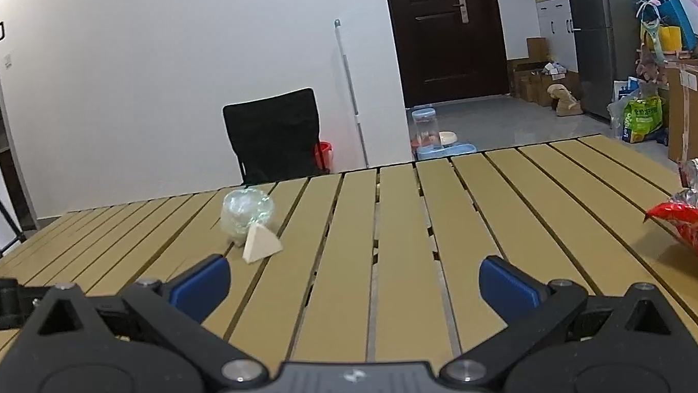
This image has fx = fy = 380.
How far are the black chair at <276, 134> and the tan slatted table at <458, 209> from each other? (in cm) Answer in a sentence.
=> Taking depth into account, the black chair at <276, 134> and the tan slatted table at <458, 209> are 103.1 cm apart.
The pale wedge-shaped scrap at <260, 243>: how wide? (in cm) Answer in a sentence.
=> Width-wise, the pale wedge-shaped scrap at <260, 243> comes in at 3.9 cm.
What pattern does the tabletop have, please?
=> Parallel slats with narrow gaps
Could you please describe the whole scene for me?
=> A gripper with two blue-padded jaws faces a tan slatted table in an indoor room, with a clear crinkly ball-like item and a pale wedge-shaped piece on the table. Behind it are a black chair, a white wall and a dark door. Cardboard boxes and assorted household items sit towards the right.
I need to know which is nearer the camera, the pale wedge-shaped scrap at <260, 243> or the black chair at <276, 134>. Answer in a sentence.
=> For the pale wedge-shaped scrap at <260, 243> versus the black chair at <276, 134>, closer to the camera is the pale wedge-shaped scrap.
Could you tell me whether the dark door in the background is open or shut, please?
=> The dark door appears to be shut.
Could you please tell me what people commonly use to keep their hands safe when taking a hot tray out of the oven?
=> Oven gloves
